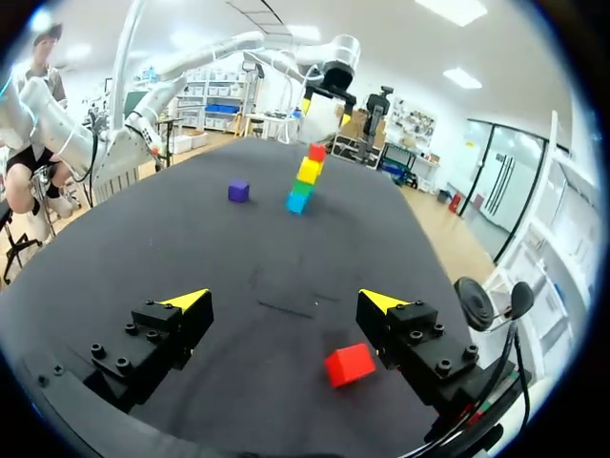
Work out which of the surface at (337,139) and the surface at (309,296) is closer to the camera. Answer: the surface at (309,296)
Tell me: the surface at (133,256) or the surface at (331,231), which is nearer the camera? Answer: the surface at (133,256)
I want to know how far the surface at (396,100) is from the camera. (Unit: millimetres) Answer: roughly 3436 mm
